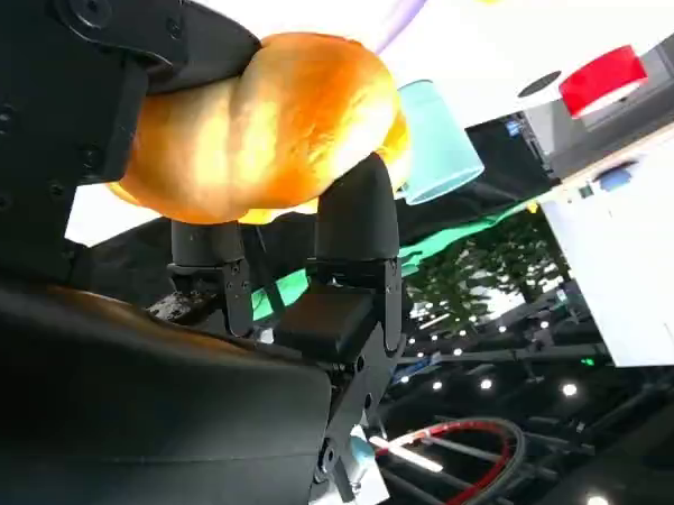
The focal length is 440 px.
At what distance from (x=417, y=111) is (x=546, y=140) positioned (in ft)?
6.684

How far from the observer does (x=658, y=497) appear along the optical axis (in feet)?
10.095

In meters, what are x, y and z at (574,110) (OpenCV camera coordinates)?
(0.334, -0.200, 0.620)

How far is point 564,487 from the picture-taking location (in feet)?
11.518

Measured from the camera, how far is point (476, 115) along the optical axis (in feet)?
1.966

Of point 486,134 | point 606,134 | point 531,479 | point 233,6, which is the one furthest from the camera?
point 531,479

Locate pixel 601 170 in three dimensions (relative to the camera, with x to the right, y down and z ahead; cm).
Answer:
(115.7, -36.1, 192.3)

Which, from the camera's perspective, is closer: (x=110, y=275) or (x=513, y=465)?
(x=110, y=275)

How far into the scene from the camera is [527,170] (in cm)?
105.8

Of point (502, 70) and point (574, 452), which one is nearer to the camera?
point (502, 70)

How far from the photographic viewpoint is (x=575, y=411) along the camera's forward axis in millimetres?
4651

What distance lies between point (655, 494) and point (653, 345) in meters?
1.530

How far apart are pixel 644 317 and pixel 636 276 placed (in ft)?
0.817

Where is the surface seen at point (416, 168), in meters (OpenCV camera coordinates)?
(0.072, -0.075, 0.400)

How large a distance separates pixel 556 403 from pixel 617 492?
153.1 cm

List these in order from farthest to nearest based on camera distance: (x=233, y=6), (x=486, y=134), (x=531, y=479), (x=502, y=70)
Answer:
(x=531, y=479) > (x=486, y=134) > (x=502, y=70) > (x=233, y=6)

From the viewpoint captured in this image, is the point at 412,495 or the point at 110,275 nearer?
the point at 110,275

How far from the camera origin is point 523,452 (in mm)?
4285

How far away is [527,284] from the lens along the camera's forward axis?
14.719ft

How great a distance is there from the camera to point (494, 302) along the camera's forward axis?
4750 mm

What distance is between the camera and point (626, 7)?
0.434 m

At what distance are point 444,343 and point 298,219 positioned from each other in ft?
17.023

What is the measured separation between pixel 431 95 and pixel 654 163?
2.058 meters
